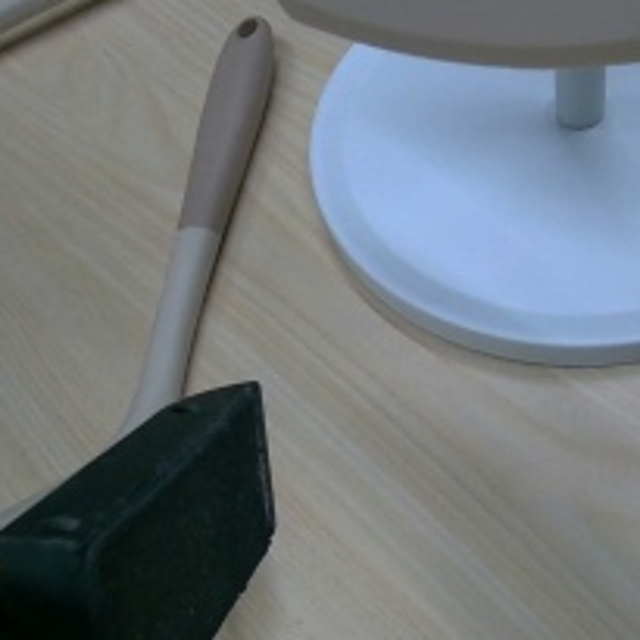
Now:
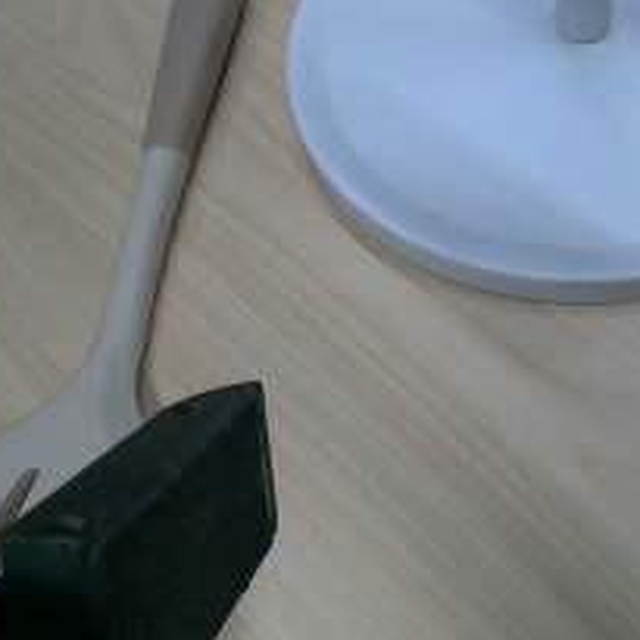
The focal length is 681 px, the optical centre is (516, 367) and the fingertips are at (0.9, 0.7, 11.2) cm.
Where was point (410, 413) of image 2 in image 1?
[424, 470]
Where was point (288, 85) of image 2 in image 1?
[310, 167]
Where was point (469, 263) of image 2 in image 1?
[476, 330]
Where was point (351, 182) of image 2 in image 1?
[367, 256]
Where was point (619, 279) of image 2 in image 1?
[616, 343]
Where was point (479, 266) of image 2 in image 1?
[485, 333]
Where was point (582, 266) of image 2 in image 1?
[581, 332]
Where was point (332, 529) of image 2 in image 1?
[352, 579]
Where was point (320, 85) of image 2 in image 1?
[340, 168]
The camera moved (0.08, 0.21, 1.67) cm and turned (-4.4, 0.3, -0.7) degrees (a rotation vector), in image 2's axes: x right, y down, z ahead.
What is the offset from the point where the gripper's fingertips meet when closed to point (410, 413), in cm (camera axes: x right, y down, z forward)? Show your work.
Same point in image 1: (424, 470)
Lens distortion: small, but the shift is too small to rely on once the turn is undone
Estimated depth ~ 19.5 cm
Right of the camera = (x - centre x) * depth / focal length = (410 - 516) * 19.5 / 681 = -3.0 cm
Down from the camera = (y - centre y) * depth / focal length = (413 - 367) * 19.5 / 681 = 1.3 cm
From the fingertips = (right, down, depth) - fingertips = (-3.0, 1.3, 19.5) - (0.9, 0.7, 11.2) = (-3.9, 0.6, 8.3) cm
If I closed now, would that point be between the fingertips? no
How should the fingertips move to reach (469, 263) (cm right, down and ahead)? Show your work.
Same point in image 1: (476, 330)
Lens distortion: small
Corrected for the turn = (476, 330) rotated by (4.4, -0.3, 0.7) degrees = (473, 277)
Parallax in y = 277 - 263 = 14 px
Pixels from centre = 277 - 367 = -90 px
Depth = (focal length * move down - pixels from centre * move ahead) / parallax = (681 * 0.21 - (-90) * 1.67) / 14 = (143.01 - (-150.3)) / 14 = 293.31 / 14 = 21.0 cm
Right of the camera = (x - centre x) * depth / focal length = (469 - 516) * 21.0 / 681 = -1.4 cm
Down from the camera = (y - centre y) * depth / focal length = (263 - 367) * 21.0 / 681 = -3.2 cm
From the fingertips = (right, down, depth) - fingertips = (-1.4, -3.2, 21.0) - (0.9, 0.7, 11.2) = (-2.3, -3.9, 9.8) cm
If I closed now, would that point be between the fingertips? no
